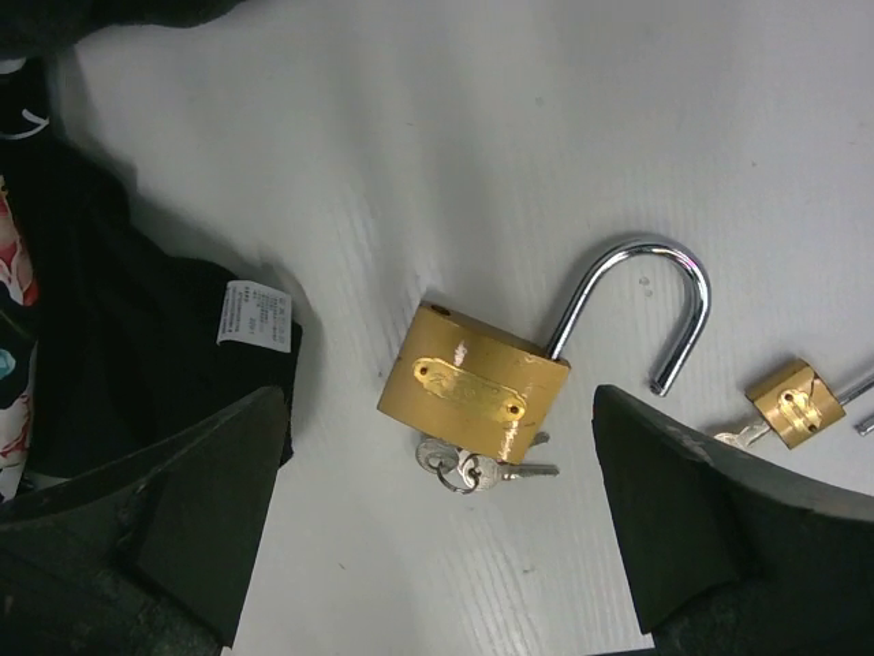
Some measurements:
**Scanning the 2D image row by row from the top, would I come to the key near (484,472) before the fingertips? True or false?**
False.

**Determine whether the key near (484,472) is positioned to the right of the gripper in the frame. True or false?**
True

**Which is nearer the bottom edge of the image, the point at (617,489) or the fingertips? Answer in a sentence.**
The point at (617,489) is nearer the bottom of the image than the fingertips.

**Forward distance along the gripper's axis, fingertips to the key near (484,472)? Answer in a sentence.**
The gripper's remaining advance to be level with the key near (484,472) is 2.4 centimeters.

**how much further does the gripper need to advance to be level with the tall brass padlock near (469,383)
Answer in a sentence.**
Depth-wise, along the approach, the tall brass padlock near (469,383) lies in front of the fingers by 3.9 centimeters.

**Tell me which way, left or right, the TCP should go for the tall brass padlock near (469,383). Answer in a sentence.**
From the hand's current position, the tall brass padlock near (469,383) is to the right.

